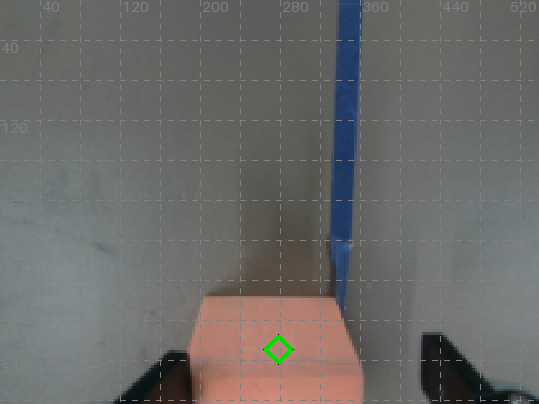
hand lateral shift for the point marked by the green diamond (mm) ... 9 left
